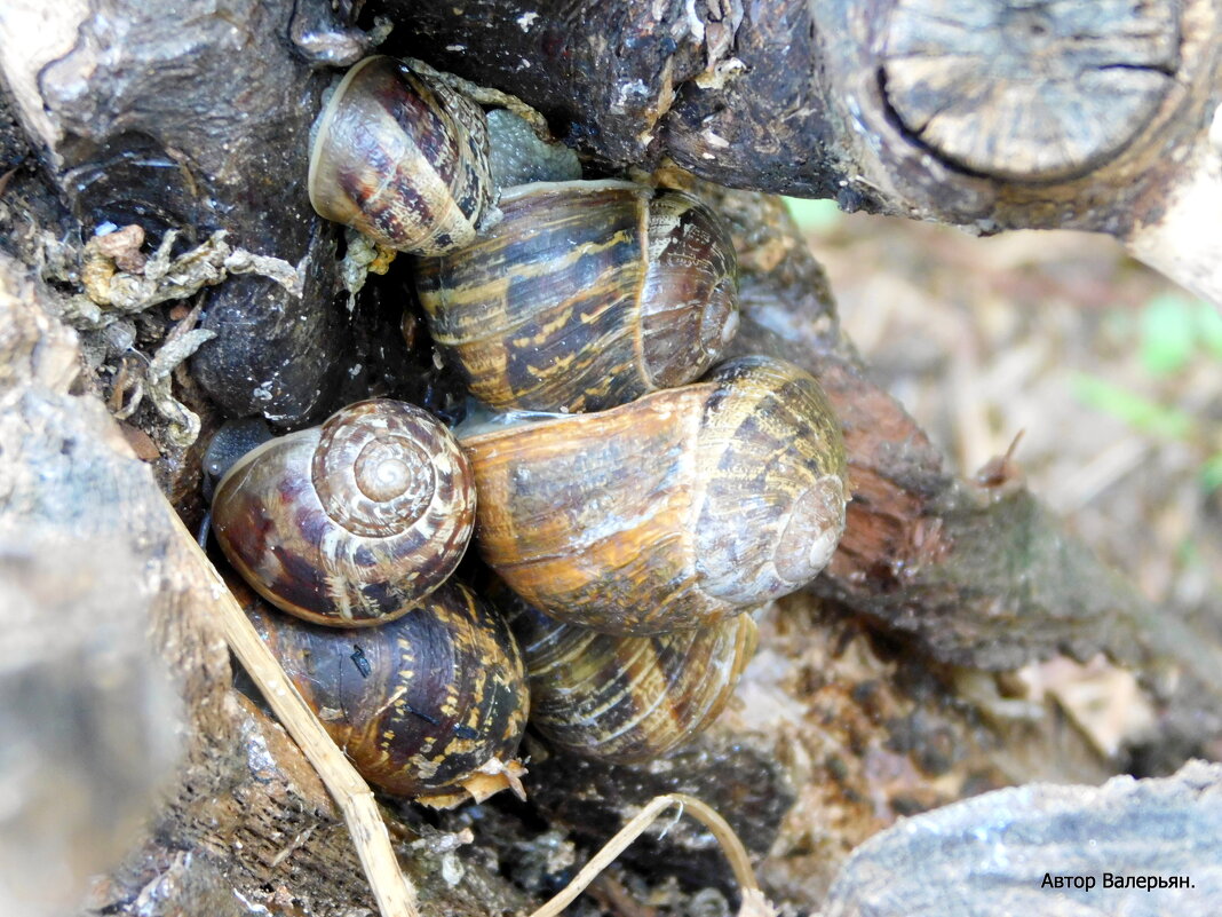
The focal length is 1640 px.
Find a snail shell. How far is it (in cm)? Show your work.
Position in the image: (666, 500)
Endpoints: (479, 540), (842, 464)
Span in the image = √((842 − 479)² + (540 − 464)²) = 371 px
Physical span ≈ 3.4 cm
Distance from the camera = focal length × physical span / span in the image = 1640 × 3.4 / 371 = 15.0 cm
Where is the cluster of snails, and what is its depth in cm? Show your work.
Position in the image: (542, 480)
Endpoints: (513, 119), (513, 785)
Span in the image = 785 − 119 = 666 px
Physical span ≈ 6.1 cm
Distance from the camera = focal length × physical span / span in the image = 1640 × 6.1 / 666 = 15.0 cm
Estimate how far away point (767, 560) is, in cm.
15.0
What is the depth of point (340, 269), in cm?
14.8
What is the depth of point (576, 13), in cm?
13.5
